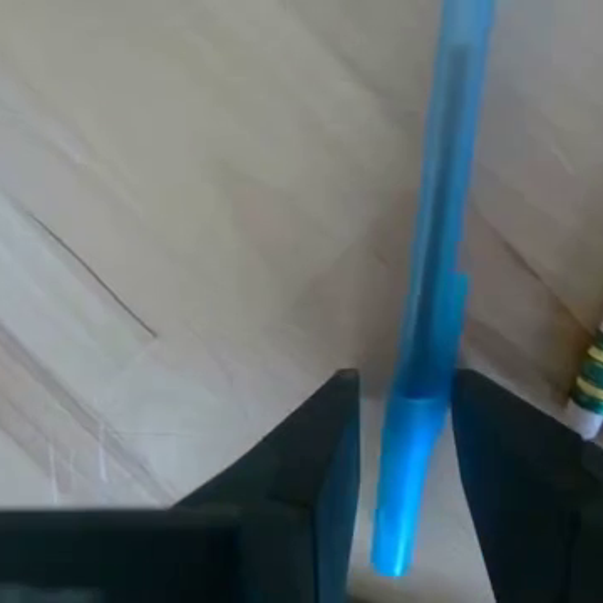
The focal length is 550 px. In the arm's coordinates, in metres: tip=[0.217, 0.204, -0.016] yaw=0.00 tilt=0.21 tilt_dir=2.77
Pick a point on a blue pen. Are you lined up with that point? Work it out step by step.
Blue pen: at (426, 304)
Spot straight below the gripper: (418, 391)
Error right in the picture ≈ 0.001 m
Error up in the picture ≈ 0.020 m
Picture right, in the arm's axes = (cos(yaw), sin(yaw)) = (cos(0.00), sin(0.00)) = (1.000, 0.000)
Picture up, in the arm's axes = (-sin(yaw), cos(yaw)) = (0.000, 1.000)
Move = error right × picture right + error up × picture up = 0.001 × (1.000, 0.000) + 0.020 × (0.000, 1.000) = (0.001, 0.020) m
Goal = tip + move = (0.217, 0.204) + (0.001, 0.020) = (0.218, 0.224) m
Distance to move = √(0.001² + 0.020²) = 0.02002 m
Lined up (within 0.02 m)? 0.02002 ≥ 0.02, so no
